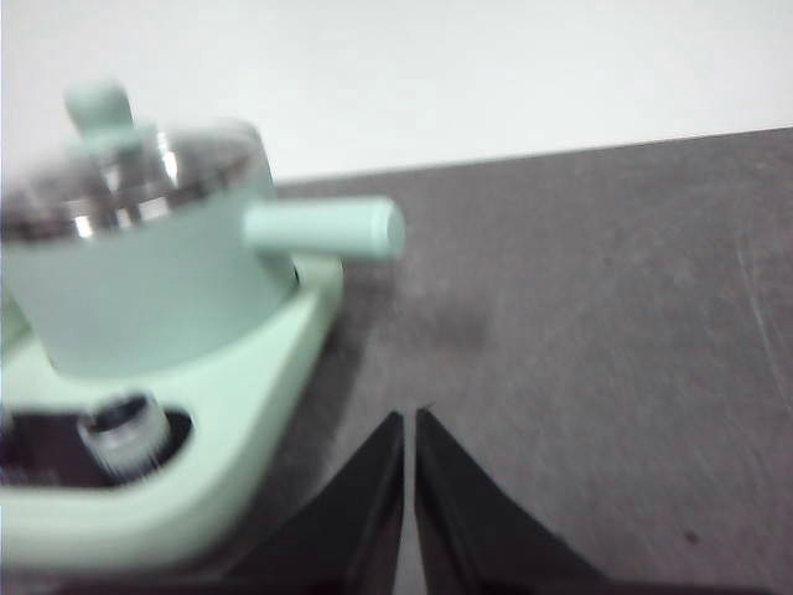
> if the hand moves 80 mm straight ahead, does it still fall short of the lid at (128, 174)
yes
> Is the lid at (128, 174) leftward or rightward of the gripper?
left
